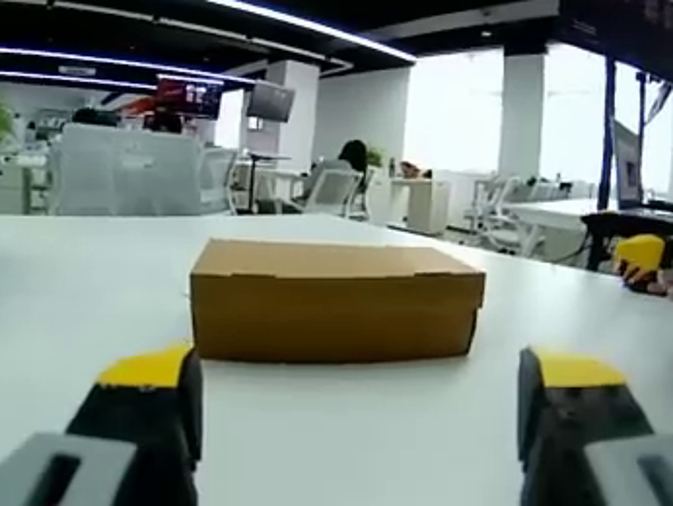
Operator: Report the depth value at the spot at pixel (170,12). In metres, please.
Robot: Roughly 4.21 metres
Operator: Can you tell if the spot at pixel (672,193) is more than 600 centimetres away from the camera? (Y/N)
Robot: N
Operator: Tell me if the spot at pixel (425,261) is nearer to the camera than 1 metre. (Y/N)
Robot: Y
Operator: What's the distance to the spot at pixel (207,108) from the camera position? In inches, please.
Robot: Roughly 133 inches
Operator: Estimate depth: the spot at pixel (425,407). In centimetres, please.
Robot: Roughly 34 centimetres
